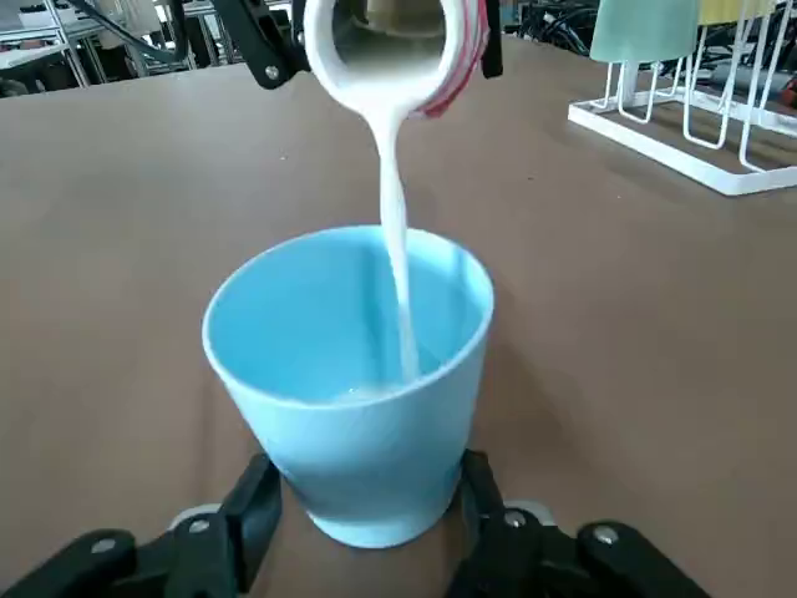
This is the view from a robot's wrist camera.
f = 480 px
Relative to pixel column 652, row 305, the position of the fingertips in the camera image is lower.
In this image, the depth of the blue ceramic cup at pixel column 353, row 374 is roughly 0.180 m.
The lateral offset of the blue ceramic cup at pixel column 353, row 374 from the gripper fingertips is 0.009 m to the left.
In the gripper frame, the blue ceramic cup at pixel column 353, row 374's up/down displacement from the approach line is 0.024 m up.
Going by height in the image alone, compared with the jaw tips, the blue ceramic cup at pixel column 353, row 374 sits higher.
